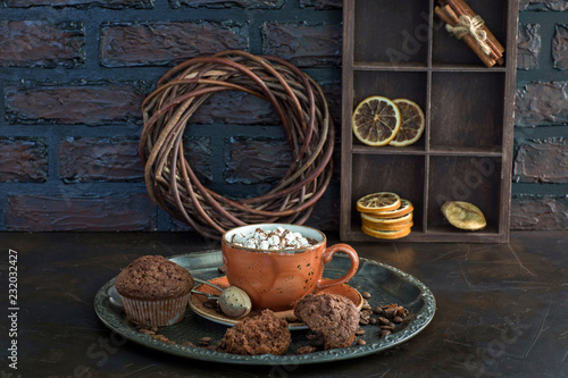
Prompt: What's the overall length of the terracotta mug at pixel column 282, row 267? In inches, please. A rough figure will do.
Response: 5 inches

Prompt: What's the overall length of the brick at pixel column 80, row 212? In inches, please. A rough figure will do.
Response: 8 inches

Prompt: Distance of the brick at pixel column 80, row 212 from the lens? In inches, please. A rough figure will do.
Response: 54 inches

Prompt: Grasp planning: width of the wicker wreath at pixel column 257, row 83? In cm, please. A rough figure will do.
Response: 24 centimetres

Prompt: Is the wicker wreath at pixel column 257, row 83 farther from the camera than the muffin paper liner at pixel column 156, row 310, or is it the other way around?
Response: the wicker wreath

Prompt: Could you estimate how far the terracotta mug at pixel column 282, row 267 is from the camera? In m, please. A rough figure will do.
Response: 0.98 metres

